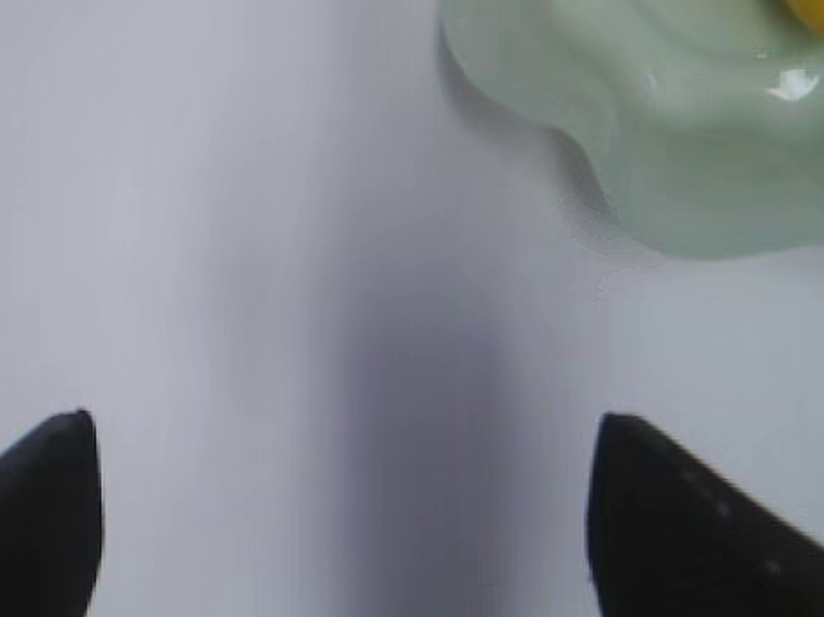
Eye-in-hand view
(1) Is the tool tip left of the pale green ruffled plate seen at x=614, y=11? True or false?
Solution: true
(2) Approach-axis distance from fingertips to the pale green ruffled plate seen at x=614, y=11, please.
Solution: 17.5 centimetres
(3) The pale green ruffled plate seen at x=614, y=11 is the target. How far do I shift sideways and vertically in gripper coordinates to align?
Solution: right by 8.5 centimetres and up by 4.2 centimetres
